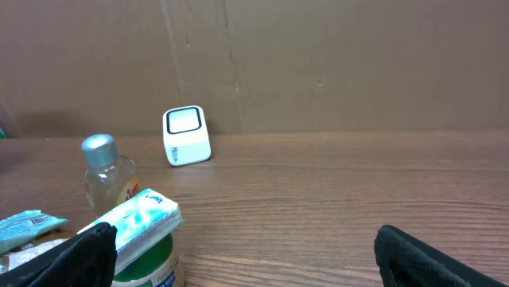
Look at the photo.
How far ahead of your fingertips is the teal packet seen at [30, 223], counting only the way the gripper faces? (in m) 0.199 metres
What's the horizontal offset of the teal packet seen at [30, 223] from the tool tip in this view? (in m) left by 0.306 metres
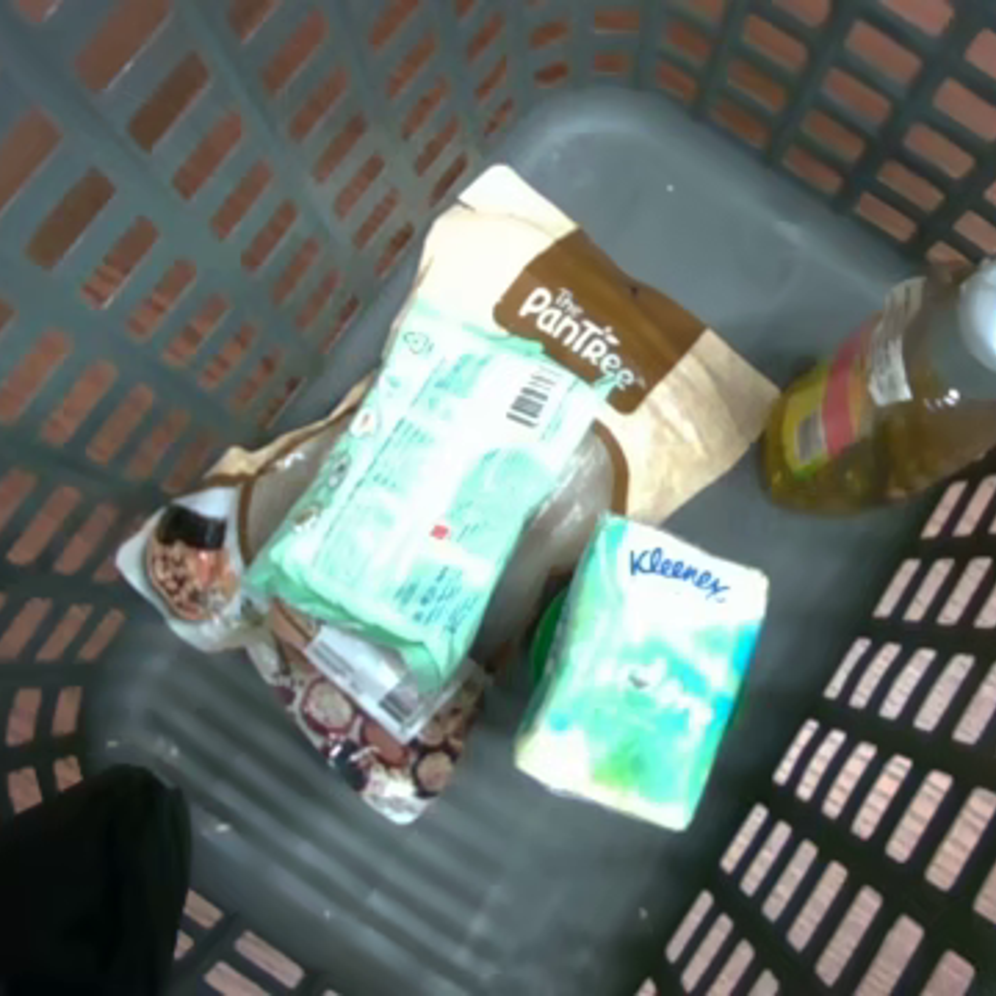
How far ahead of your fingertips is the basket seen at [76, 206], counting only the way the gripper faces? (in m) 0.142 metres
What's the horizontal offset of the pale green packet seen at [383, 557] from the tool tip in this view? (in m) left by 0.070 metres
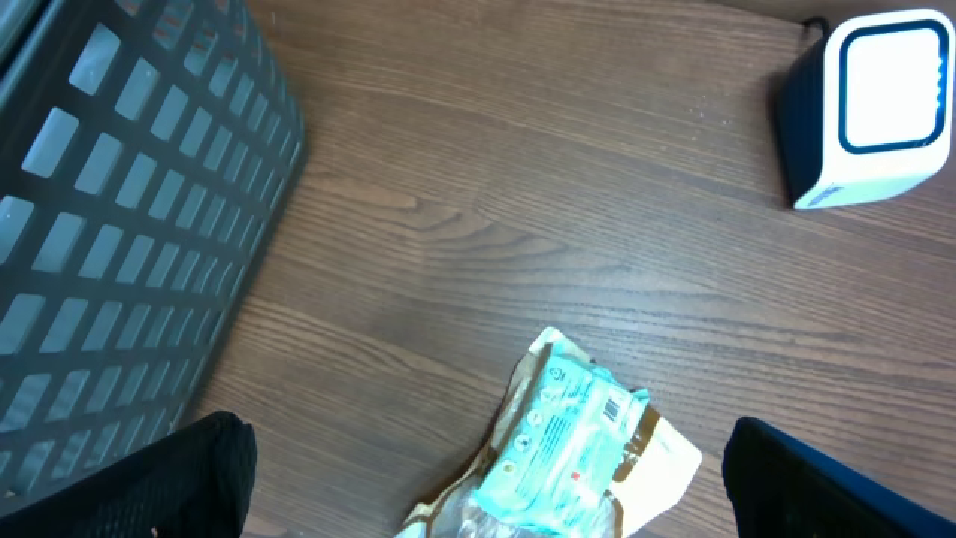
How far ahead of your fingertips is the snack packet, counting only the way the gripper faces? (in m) 0.169 metres
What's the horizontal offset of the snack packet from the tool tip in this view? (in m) right by 0.073 metres
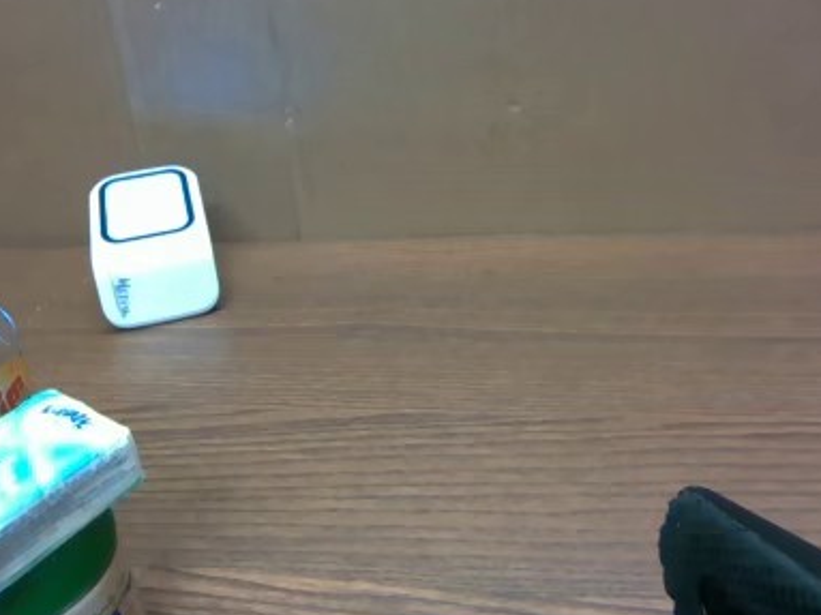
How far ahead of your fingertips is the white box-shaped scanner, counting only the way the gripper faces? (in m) 0.400 metres
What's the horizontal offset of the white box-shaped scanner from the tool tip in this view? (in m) left by 0.135 metres
